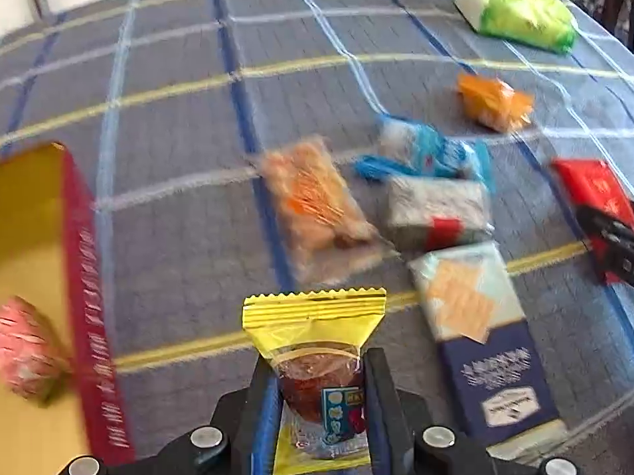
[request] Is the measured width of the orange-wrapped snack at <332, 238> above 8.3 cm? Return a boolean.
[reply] False
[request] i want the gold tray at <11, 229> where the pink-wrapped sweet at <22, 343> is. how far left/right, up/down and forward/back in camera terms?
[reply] Right: 6.5 cm, down: 6.2 cm and back: 6.1 cm.
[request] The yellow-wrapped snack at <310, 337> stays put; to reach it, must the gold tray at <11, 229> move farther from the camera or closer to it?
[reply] Closer.
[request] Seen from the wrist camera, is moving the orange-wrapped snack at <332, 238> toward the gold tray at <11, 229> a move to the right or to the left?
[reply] Left.
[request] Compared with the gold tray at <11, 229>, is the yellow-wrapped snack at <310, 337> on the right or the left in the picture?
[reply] Right.
